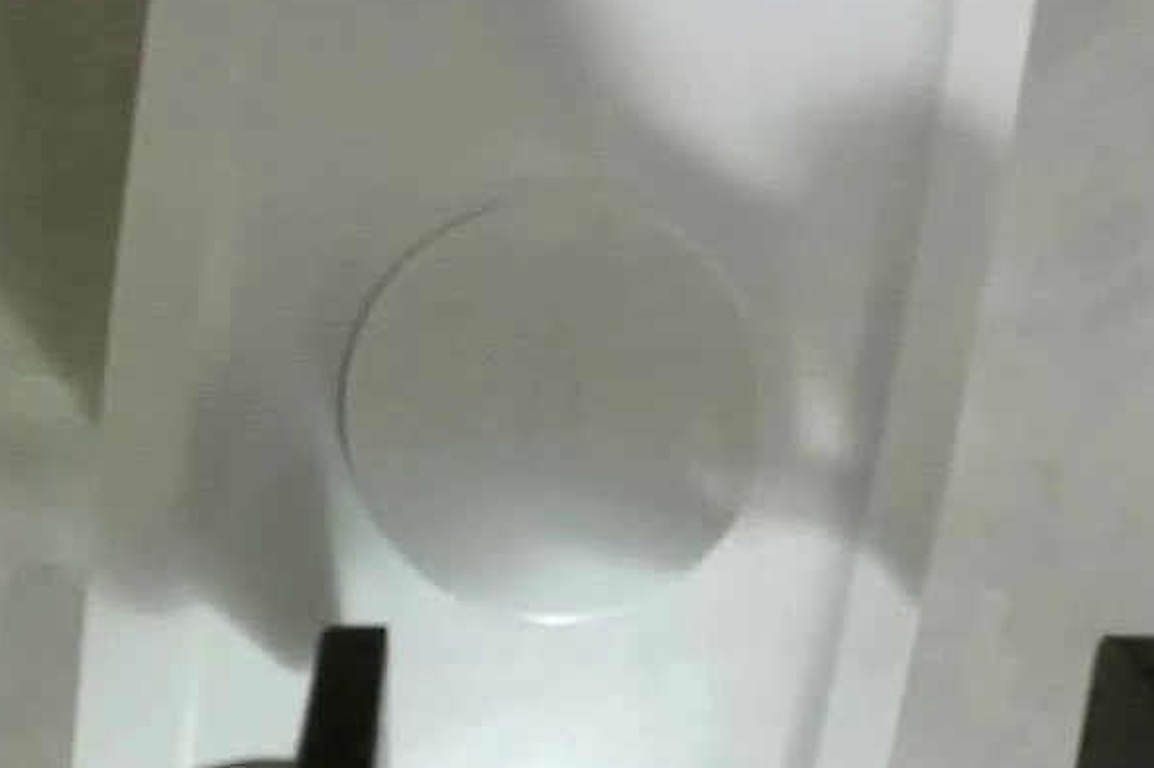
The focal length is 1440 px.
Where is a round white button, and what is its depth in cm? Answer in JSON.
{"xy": [551, 407], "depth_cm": 17.8}
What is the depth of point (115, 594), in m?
0.178
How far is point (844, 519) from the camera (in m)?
0.192
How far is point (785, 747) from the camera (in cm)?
19.9
